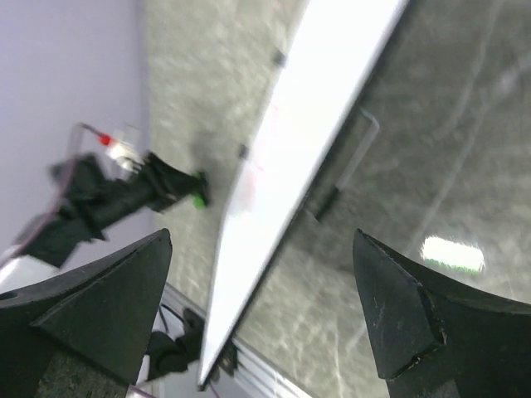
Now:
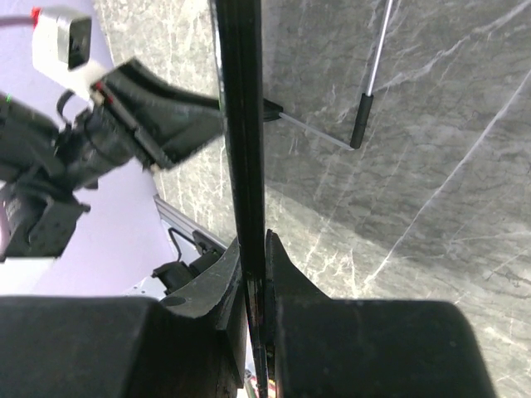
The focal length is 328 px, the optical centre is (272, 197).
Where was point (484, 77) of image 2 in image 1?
[431, 169]
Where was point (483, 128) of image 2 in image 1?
[433, 203]
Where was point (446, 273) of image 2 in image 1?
hidden
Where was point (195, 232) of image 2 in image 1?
[186, 310]
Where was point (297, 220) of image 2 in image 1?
[289, 289]
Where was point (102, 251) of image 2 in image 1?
hidden
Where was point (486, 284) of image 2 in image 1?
hidden
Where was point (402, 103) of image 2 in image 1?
[379, 186]
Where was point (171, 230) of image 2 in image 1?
[160, 308]
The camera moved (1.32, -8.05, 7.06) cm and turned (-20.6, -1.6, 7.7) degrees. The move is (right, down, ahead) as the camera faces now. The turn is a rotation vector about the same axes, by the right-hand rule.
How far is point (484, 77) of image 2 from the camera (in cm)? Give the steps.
Match in image 1: (431, 169)
Lens distortion: small
With the camera's turn undone = (431, 169) rotated by (20.6, 1.6, -7.7) degrees = (448, 14)
Parallax in y = 14 - 77 = -63 px
Pixels from centre = 14 - 197 = -183 px
Depth = (focal length * move down - pixels from centre * move ahead) / parallax = (328 * (-8.05) - (-183) * 7.06) / (-63) = (-2640.4 - (-1291.98)) / (-63) = -1348.42 / (-63) = 21.4 cm
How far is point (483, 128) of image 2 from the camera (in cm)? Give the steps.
Match in image 1: (433, 203)
Lens distortion: small
With the camera's turn undone = (433, 203) rotated by (20.6, 1.6, -7.7) degrees = (448, 55)
Parallax in y = 55 - 128 = -73 px
Pixels from centre = 55 - 197 = -142 px
Depth = (focal length * move down - pixels from centre * move ahead) / parallax = (328 * (-8.05) - (-142) * 7.06) / (-73) = (-2640.4 - (-1002.52)) / (-73) = -1637.88 / (-73) = 22.4 cm
